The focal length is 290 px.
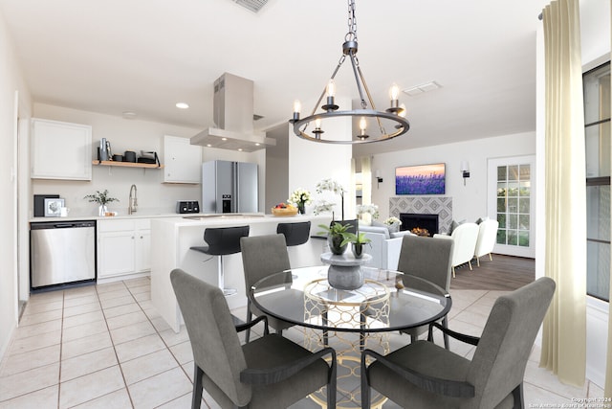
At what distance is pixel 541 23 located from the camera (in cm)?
233

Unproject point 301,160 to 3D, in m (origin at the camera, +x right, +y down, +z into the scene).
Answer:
(-0.07, -0.70, 4.59)

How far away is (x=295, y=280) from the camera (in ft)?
6.57

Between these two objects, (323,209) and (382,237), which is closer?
(323,209)

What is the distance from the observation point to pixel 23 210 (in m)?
3.35

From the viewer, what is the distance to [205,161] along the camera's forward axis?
5609mm

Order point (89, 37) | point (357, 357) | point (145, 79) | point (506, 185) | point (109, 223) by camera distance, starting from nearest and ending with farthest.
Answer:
point (357, 357) → point (89, 37) → point (145, 79) → point (109, 223) → point (506, 185)

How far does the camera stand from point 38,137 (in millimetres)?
3961

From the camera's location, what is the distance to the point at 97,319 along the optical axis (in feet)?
9.38

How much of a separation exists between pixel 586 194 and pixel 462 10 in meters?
1.63

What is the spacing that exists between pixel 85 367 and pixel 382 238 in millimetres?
3326

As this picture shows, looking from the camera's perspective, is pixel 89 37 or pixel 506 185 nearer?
pixel 89 37

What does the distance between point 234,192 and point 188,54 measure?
2826 mm

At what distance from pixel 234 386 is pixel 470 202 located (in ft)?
23.1

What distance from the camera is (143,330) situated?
2.60 m

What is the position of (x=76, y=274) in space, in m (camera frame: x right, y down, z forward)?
(-3.09, 0.94, 3.90)

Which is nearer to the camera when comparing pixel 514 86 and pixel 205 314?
pixel 205 314

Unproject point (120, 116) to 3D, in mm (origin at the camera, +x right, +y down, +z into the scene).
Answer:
(-3085, -1467, 4828)

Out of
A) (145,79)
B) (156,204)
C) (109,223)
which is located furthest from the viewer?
(156,204)

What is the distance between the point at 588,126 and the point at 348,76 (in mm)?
2176

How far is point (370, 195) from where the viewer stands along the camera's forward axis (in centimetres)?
838

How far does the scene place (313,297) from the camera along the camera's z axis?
1.64 metres

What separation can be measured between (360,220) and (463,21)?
309 centimetres
